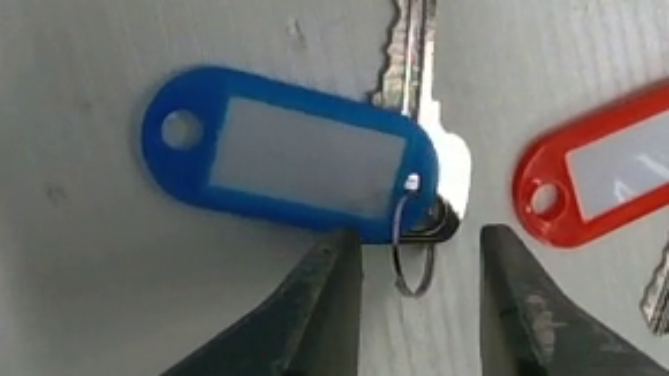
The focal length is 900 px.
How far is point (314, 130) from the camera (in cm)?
14.4
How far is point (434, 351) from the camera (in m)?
0.159
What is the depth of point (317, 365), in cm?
9.5
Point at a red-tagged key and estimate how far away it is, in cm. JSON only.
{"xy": [624, 162], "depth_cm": 16.8}
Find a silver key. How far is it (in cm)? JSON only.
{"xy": [663, 296], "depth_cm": 17.8}
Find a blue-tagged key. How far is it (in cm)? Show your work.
Pixel: (238, 141)
Endpoints: (145, 123), (434, 184)
Apparent size = √((434 - 145)² + (184 - 123)²) = 295 px
Actual size ≈ 4.8 cm
Distance = focal length · actual size / apparent size = 900 · 4.8 / 295 = 14.6 cm
